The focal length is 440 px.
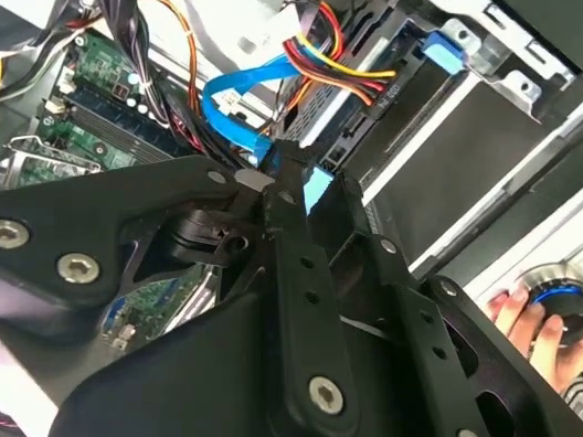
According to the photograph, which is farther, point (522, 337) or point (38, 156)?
point (522, 337)

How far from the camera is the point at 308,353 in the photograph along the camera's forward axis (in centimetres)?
6.9

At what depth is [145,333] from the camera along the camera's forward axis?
44.3 centimetres

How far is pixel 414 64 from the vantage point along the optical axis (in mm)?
180

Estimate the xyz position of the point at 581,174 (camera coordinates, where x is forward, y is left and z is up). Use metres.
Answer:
(0.184, -0.121, 0.018)

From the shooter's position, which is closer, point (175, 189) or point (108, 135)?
point (175, 189)

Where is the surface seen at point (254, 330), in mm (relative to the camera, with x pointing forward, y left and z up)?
(78, 7, -20)

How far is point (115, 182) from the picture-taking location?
0.089 meters

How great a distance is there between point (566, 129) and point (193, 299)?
0.888 ft

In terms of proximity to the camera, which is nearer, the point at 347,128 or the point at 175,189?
the point at 175,189

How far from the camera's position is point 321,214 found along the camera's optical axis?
0.145 m

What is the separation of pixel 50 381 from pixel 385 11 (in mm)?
205

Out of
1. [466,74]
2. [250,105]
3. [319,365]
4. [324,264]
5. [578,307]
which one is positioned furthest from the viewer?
[578,307]

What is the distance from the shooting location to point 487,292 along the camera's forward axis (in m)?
0.455

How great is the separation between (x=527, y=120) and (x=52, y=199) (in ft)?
0.672

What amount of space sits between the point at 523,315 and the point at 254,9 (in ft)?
1.187

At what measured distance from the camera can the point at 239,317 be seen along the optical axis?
0.078m

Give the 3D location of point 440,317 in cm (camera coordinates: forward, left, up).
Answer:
(9.5, -3.2, -2.1)

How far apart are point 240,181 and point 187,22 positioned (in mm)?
242

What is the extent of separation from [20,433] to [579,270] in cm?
50.3

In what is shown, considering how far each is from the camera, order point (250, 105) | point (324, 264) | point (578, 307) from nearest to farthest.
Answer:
1. point (324, 264)
2. point (250, 105)
3. point (578, 307)

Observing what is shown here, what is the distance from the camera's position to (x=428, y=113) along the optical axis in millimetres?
192

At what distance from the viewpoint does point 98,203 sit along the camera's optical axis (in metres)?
0.081
